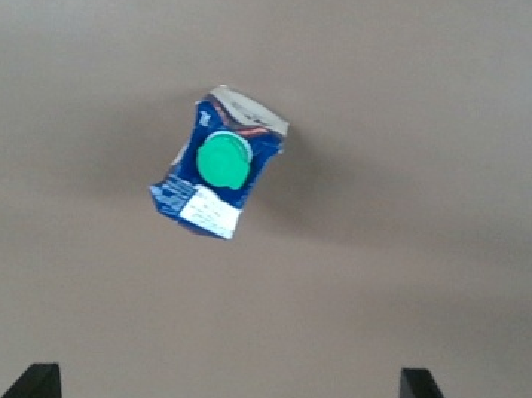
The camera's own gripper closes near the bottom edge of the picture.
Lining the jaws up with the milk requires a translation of 2.0cm to the left and 4.2cm up.
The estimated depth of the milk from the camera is 35.7cm.
